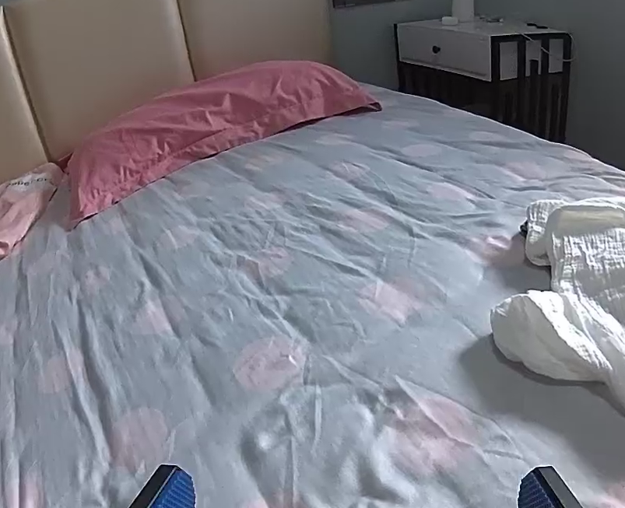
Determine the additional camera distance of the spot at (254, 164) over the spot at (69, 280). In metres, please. 0.23 m, approximately.
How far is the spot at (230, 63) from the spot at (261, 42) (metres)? Approximately 0.11 m.
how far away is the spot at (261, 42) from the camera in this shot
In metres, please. It's 1.35 m away.
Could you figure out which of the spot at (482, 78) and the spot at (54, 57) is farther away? The farther one is the spot at (482, 78).
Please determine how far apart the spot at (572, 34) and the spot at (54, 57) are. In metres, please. About 1.59 m, straight-line.
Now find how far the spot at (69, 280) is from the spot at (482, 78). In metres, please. Around 1.25 m.
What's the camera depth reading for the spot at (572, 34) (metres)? 1.36 m, roughly.
